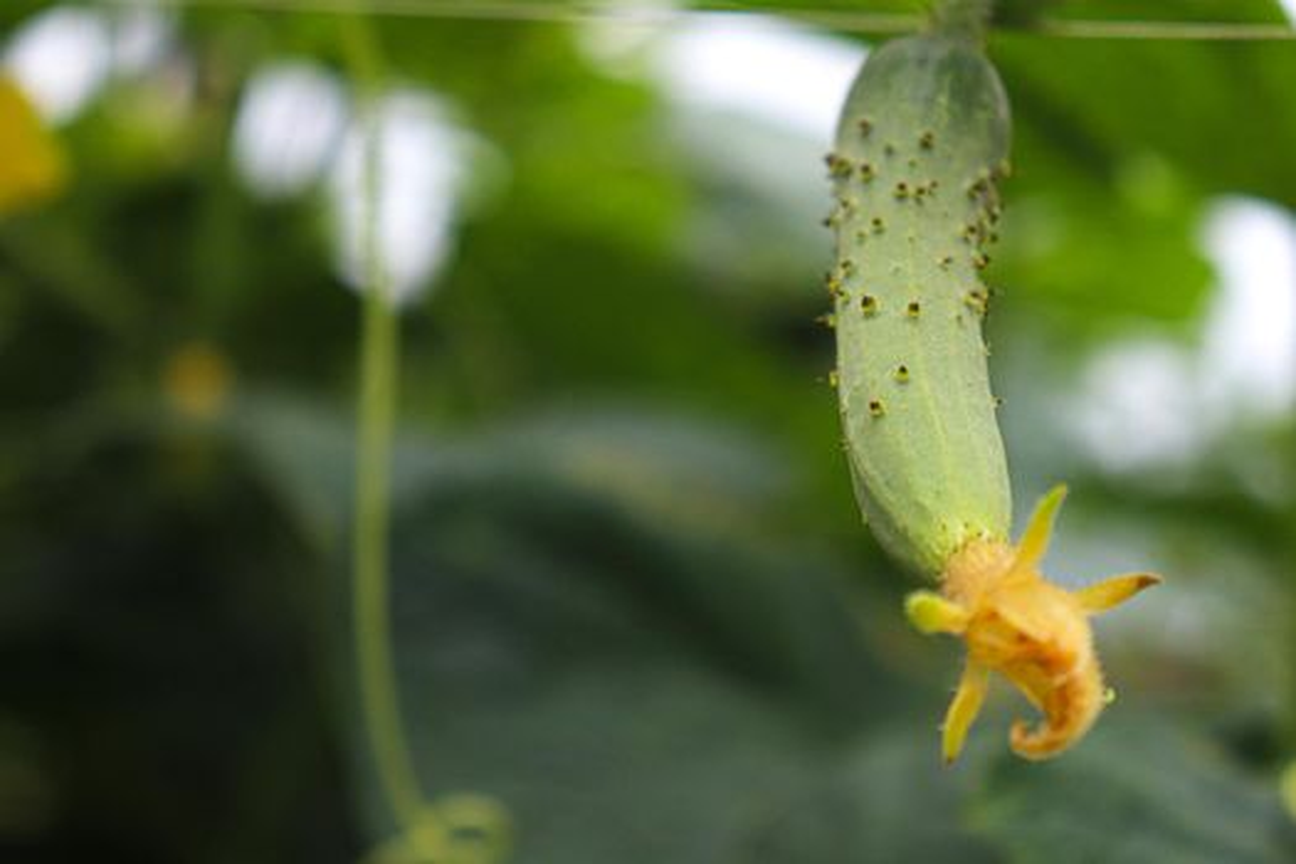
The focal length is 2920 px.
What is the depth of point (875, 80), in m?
0.392
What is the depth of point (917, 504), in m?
0.342
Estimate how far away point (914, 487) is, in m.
0.342
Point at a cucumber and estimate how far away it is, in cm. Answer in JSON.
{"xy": [939, 378], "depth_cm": 35.4}
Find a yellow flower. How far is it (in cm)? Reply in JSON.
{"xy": [1023, 635], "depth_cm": 33.5}
